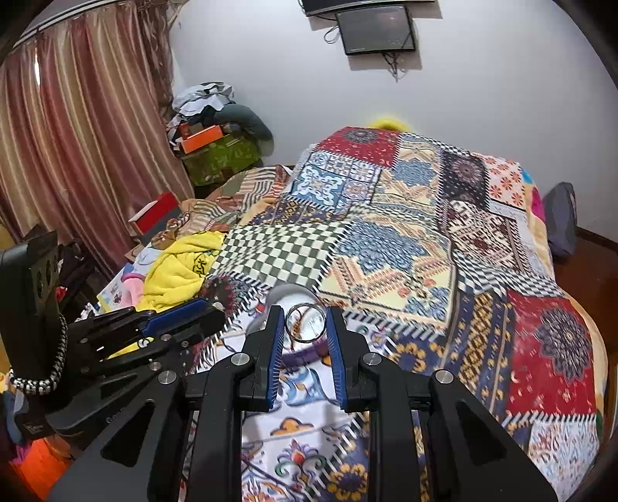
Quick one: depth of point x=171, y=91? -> 1514 mm
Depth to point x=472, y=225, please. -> 446 mm
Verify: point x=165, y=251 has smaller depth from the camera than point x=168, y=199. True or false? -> true
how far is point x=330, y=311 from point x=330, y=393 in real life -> 156 mm
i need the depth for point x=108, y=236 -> 1288 mm
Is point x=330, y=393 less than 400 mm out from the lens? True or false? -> true
